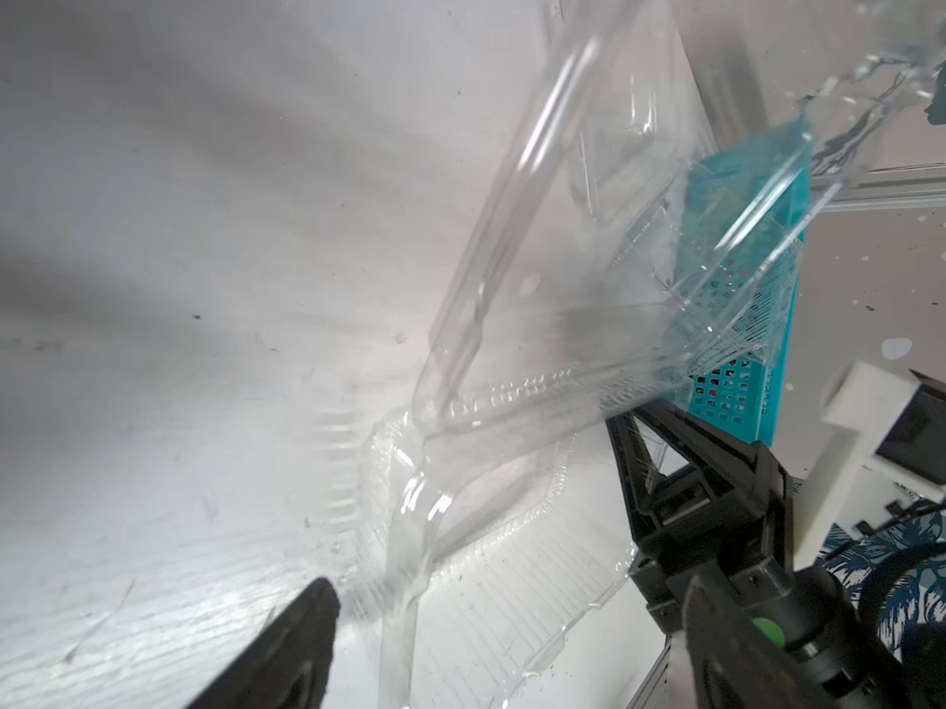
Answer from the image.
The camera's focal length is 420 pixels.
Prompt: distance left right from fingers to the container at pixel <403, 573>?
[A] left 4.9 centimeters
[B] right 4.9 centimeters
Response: A

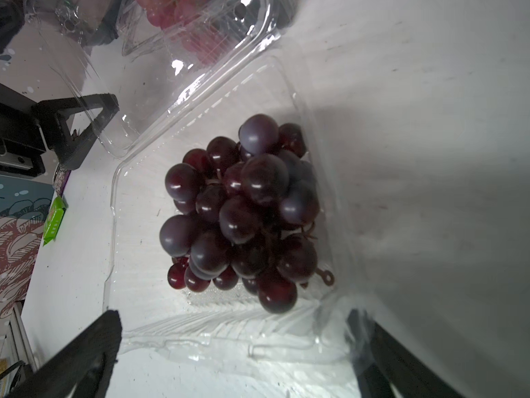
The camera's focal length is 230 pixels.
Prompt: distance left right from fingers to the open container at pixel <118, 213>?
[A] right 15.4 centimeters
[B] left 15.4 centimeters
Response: B

